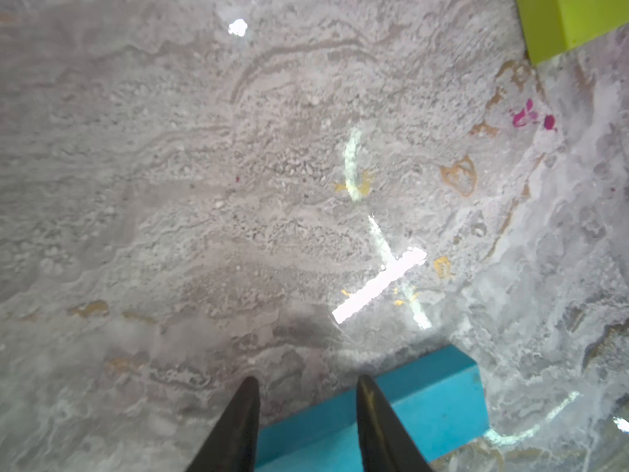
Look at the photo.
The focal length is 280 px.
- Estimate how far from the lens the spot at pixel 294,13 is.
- Roughly 0.090 m from the viewpoint.
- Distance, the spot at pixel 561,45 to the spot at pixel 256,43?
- Just about 0.106 m.
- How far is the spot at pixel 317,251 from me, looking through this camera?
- Maybe 0.102 m.
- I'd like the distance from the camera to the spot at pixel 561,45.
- Approximately 0.098 m.
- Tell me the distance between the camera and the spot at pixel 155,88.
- That's 0.084 m.
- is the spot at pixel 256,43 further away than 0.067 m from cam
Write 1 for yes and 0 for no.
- 1
